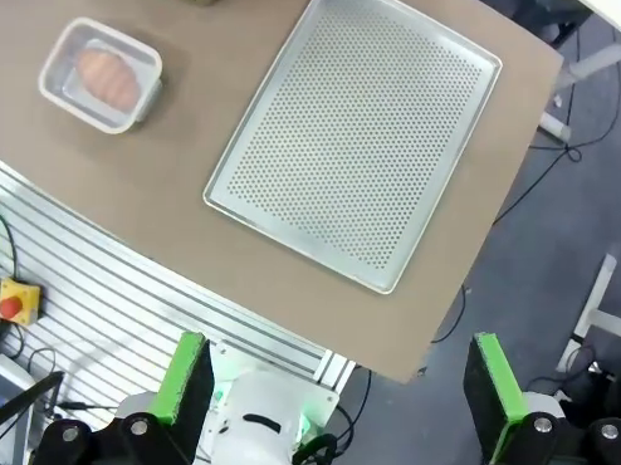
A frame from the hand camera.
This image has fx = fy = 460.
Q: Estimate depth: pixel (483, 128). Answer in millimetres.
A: Roughly 644 mm.
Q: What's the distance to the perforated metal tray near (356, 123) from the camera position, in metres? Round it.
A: It's roughly 0.64 m from the lens.
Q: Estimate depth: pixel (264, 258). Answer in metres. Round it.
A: 0.65 m, roughly.
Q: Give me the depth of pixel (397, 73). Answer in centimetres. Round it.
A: 64 cm from the camera.
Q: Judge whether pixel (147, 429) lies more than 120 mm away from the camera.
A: nope
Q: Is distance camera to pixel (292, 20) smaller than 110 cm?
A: yep
